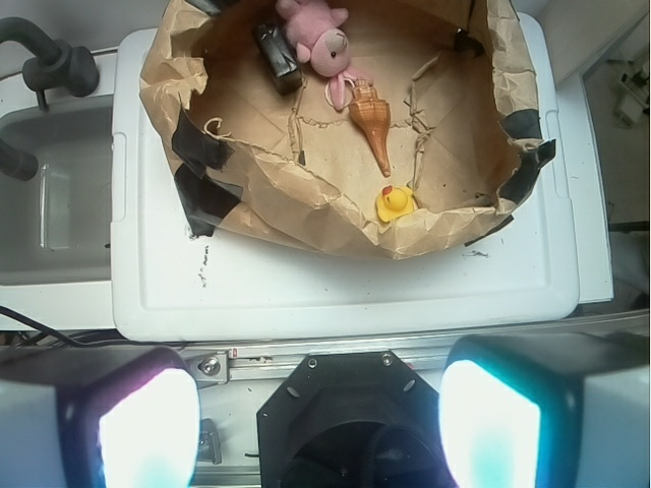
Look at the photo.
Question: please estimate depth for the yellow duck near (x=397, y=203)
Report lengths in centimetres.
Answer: About 28.8 centimetres

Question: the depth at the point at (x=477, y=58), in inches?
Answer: About 11.1 inches

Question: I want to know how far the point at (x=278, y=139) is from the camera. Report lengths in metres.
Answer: About 0.309 metres

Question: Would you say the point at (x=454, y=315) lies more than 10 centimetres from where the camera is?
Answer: Yes

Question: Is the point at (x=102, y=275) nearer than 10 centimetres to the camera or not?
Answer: No

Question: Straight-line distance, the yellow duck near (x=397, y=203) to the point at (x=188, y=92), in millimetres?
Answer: About 182 millimetres

